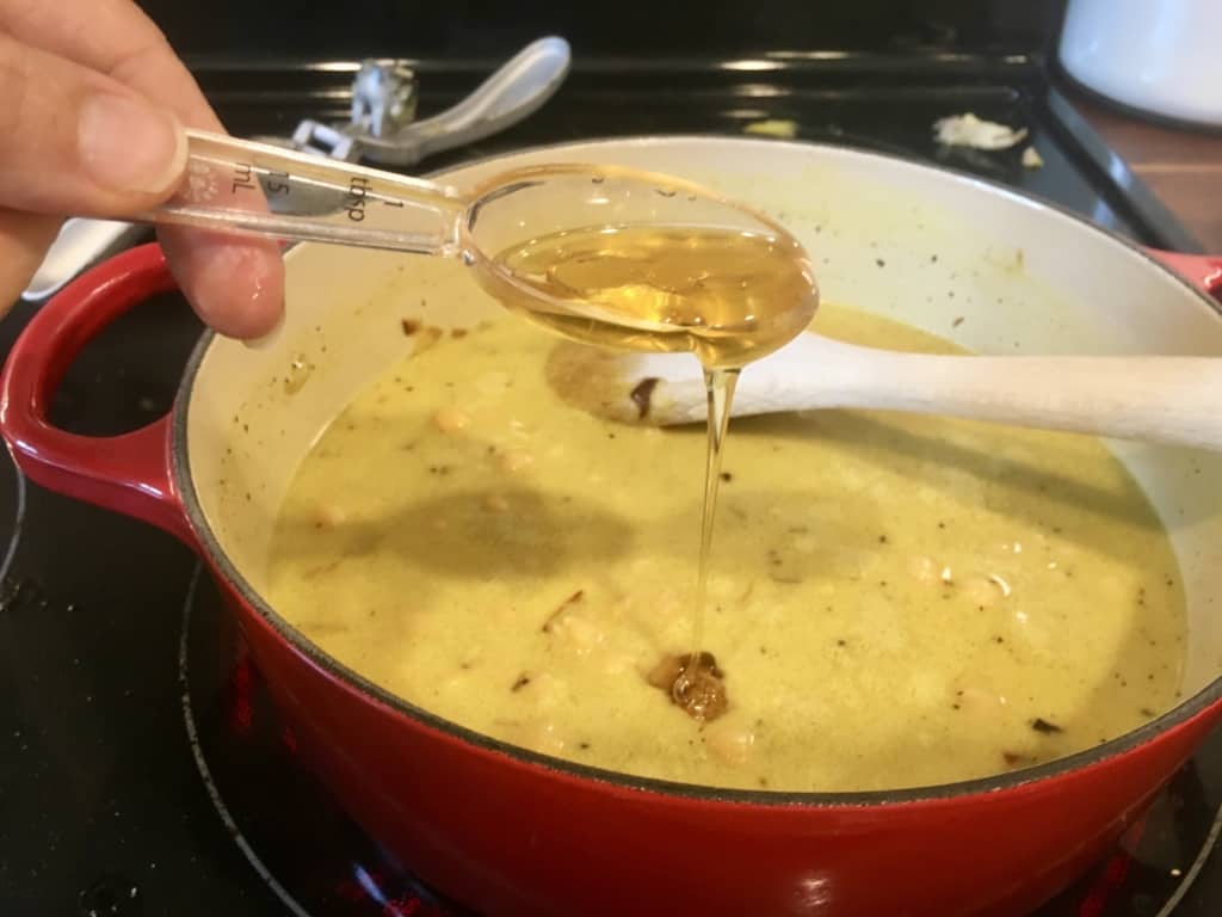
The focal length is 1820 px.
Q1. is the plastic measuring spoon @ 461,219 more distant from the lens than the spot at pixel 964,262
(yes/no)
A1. no

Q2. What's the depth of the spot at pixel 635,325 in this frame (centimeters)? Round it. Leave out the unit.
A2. 33

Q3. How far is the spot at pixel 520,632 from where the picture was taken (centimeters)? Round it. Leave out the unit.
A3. 38

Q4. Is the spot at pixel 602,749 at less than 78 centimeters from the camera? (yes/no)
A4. yes

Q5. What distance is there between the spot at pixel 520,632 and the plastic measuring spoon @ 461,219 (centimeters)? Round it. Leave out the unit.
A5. 9

